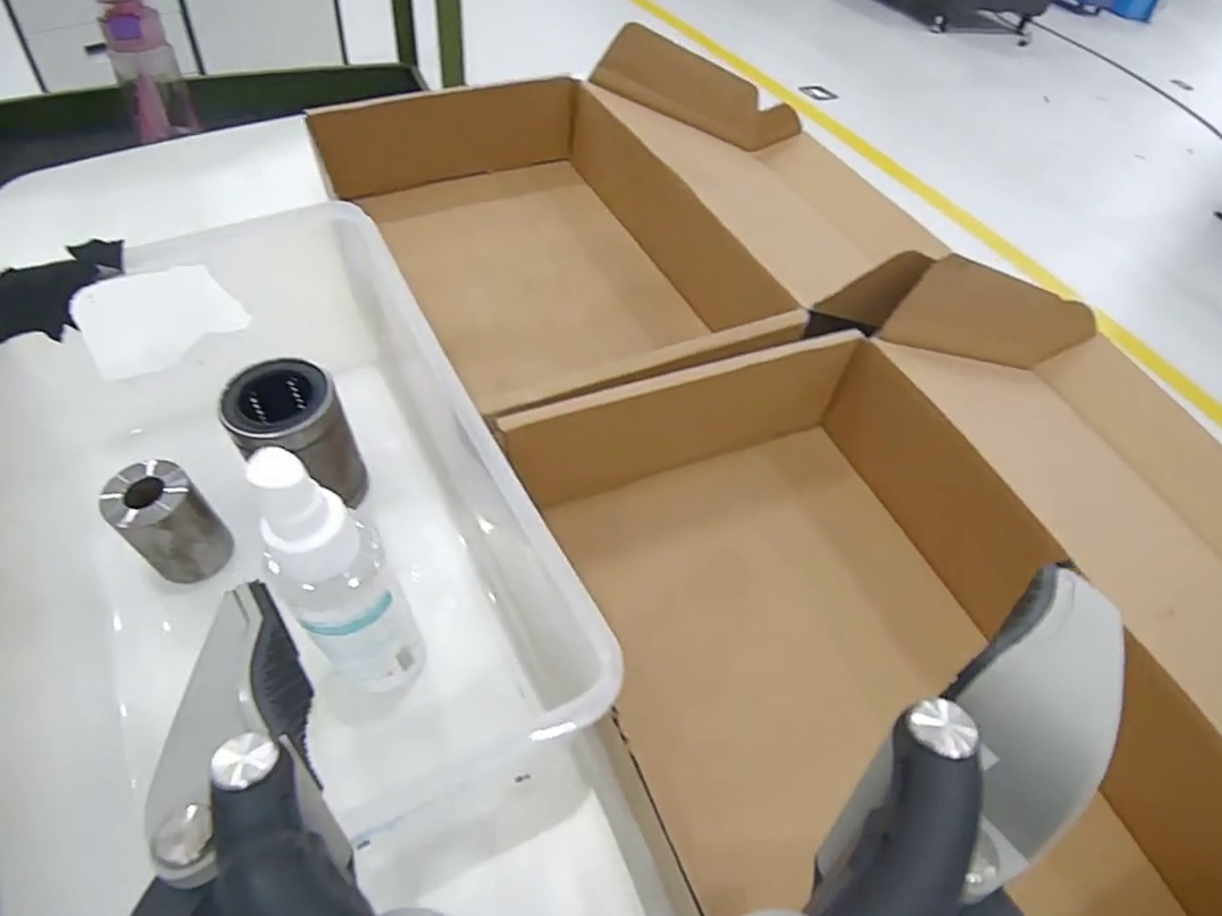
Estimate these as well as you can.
Ranked by vertical place in the image, with rank 1 nearest the top edge, which of the bearing or the small spray bottle @ (x=340, y=575) has the lower-numbered rank?
the bearing
If I pad the canvas so the small spray bottle @ (x=340, y=575) ends up centred, which side needs no padding, left or right?
right
Taking image rows numbered from the bottom, is the row of the bearing minus the row of the small spray bottle @ (x=340, y=575) negative or positive?
positive
